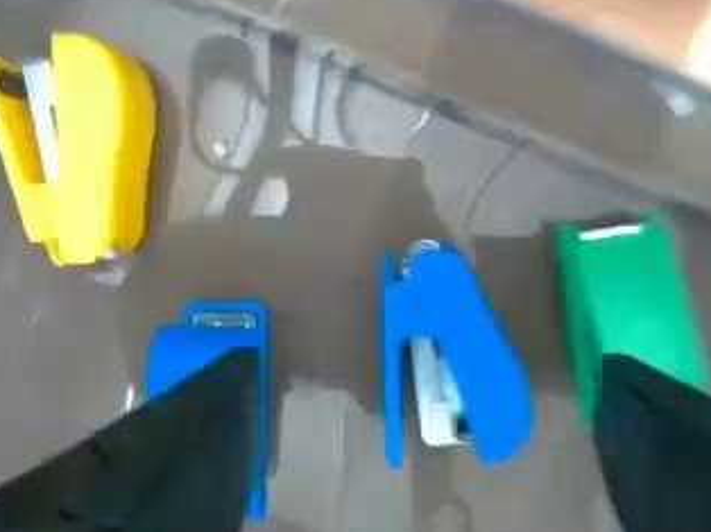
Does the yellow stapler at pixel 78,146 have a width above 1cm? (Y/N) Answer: Y
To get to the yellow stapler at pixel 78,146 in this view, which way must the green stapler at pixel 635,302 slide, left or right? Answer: left
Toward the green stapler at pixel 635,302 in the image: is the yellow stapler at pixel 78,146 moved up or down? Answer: down
